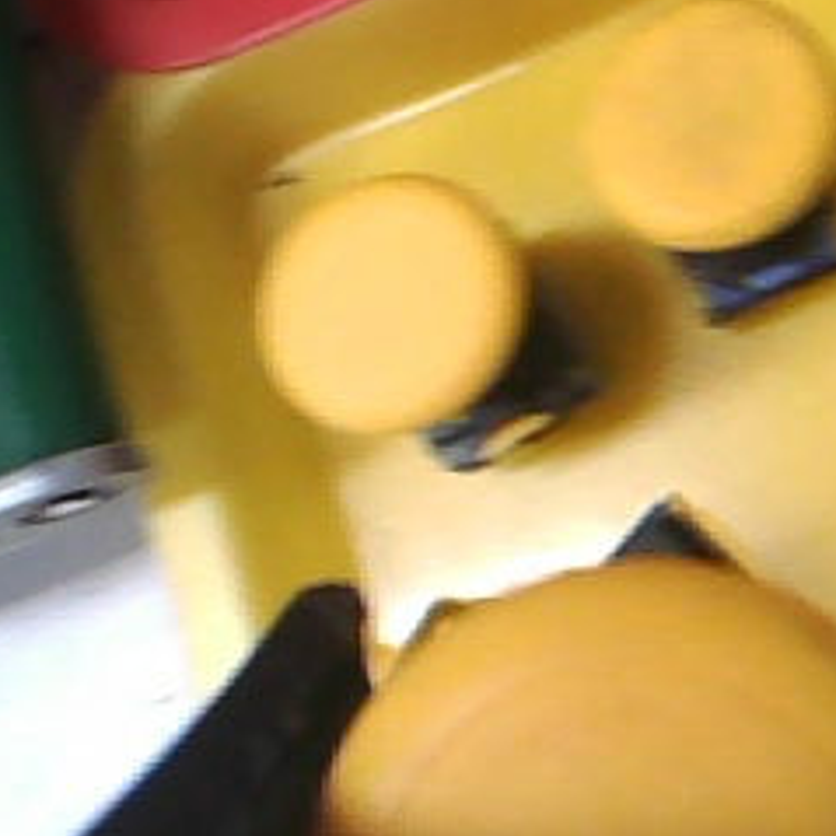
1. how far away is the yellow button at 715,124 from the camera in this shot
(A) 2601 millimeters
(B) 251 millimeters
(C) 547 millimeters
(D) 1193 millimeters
B
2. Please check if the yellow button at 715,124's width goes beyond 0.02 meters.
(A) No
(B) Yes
B
